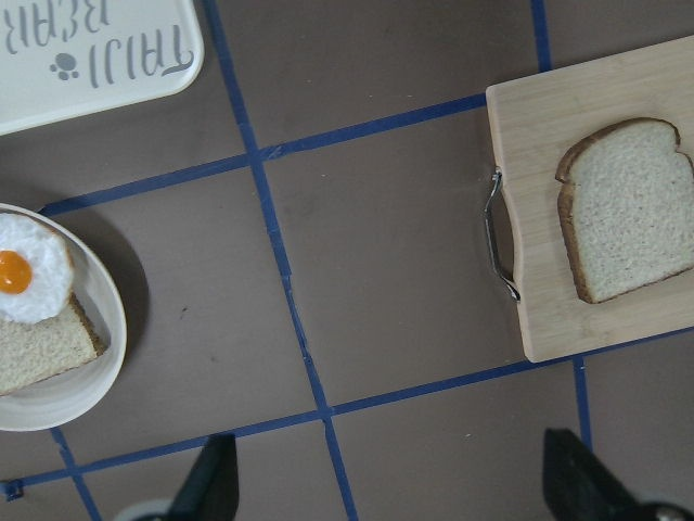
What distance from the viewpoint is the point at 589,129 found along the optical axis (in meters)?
0.39

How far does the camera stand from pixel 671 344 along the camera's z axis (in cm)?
45.7

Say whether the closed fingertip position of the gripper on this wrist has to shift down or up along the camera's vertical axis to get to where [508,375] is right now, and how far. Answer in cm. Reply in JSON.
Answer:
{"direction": "down", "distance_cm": 4.7}

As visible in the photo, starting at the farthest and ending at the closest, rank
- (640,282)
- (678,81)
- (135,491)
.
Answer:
(135,491) → (640,282) → (678,81)

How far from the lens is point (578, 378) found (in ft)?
1.52

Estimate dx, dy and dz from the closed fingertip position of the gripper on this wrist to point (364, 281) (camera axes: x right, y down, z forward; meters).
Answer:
(0.002, -0.040, 0.271)

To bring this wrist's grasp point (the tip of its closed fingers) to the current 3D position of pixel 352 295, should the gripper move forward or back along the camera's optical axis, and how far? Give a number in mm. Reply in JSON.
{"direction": "forward", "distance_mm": 275}

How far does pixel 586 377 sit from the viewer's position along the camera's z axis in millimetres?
464

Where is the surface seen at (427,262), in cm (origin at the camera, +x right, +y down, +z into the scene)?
(6.7, 0.1, 42.9)

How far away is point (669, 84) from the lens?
1.255ft

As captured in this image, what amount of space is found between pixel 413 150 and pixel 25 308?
1.096ft

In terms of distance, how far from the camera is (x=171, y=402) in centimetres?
45.8

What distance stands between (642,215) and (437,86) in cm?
19.2

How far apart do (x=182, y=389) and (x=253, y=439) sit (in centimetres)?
8.1

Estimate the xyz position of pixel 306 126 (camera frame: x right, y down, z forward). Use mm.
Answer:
(-34, -105, 395)

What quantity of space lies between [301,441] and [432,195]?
25.6cm

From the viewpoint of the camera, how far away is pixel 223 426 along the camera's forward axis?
467 millimetres

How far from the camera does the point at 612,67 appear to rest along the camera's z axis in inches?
14.85

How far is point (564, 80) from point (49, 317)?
17.39 inches

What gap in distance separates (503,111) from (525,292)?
14.9 cm

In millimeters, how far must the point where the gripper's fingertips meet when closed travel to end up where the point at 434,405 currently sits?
323

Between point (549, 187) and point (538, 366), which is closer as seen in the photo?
point (549, 187)

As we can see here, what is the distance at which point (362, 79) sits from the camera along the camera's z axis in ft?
1.27

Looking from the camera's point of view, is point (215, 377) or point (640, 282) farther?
point (215, 377)

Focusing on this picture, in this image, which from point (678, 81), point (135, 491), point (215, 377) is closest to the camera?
point (678, 81)

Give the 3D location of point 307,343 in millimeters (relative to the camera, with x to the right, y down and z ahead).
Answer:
(-37, 73, 446)

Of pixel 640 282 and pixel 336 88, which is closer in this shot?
pixel 336 88
